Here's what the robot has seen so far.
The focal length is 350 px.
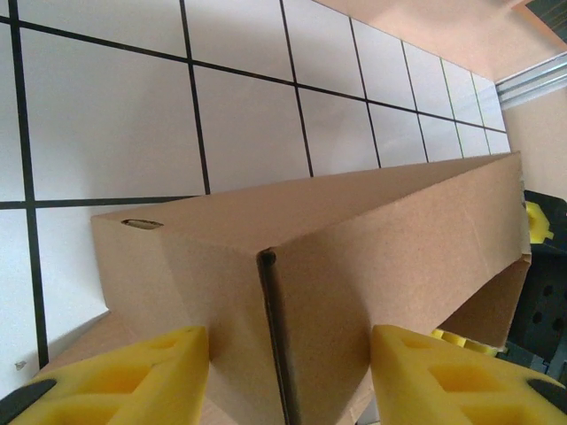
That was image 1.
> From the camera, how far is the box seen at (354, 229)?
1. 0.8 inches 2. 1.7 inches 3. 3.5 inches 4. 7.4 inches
3.
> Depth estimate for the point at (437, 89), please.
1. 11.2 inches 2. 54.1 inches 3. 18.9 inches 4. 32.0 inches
3.
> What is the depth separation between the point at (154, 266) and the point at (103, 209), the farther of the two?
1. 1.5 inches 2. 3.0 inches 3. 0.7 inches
2.
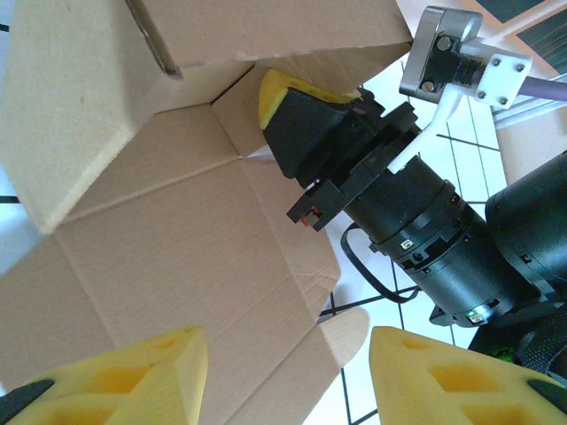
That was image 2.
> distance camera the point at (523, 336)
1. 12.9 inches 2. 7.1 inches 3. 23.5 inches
2.
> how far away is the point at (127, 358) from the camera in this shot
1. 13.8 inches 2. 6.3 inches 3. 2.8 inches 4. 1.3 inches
3.
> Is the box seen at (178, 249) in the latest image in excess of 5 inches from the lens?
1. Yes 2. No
1.
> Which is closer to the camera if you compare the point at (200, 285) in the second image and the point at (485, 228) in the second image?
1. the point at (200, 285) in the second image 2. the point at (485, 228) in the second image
2.
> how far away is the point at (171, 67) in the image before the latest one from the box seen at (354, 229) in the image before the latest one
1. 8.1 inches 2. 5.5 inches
1.
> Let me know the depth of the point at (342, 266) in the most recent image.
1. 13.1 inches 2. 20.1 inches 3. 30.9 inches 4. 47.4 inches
1.
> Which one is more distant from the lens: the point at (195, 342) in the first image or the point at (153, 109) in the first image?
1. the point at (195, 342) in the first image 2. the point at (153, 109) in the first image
2.
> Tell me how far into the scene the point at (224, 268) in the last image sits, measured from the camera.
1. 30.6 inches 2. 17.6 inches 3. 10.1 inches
3.
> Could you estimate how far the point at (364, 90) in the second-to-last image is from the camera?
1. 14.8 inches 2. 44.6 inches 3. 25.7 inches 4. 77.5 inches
1.
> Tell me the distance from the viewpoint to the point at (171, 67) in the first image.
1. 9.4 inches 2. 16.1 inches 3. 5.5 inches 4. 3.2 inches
1.
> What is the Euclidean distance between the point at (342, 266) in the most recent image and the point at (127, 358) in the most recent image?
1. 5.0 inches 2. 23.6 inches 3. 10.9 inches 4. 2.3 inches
3.
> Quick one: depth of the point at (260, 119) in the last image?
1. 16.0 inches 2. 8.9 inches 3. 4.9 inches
2.
